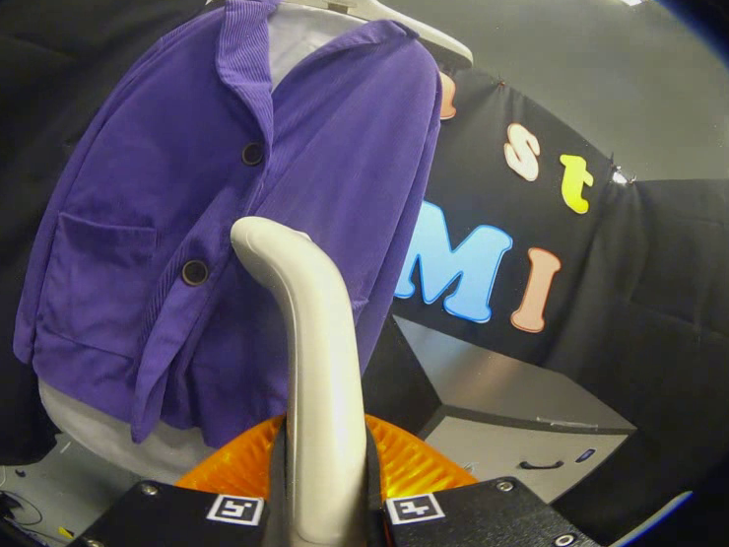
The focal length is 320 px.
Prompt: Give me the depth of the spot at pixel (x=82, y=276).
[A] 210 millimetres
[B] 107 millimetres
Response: A

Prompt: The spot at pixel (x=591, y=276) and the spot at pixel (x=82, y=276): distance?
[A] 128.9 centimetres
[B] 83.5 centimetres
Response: A

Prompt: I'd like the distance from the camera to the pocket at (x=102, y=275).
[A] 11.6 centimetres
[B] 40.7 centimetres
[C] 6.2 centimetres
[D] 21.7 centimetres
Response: D

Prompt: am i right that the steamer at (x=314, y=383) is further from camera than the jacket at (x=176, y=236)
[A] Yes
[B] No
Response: B

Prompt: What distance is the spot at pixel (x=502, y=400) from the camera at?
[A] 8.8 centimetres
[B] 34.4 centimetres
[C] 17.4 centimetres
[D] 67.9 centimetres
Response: B

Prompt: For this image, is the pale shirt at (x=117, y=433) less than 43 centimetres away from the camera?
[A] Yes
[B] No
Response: A

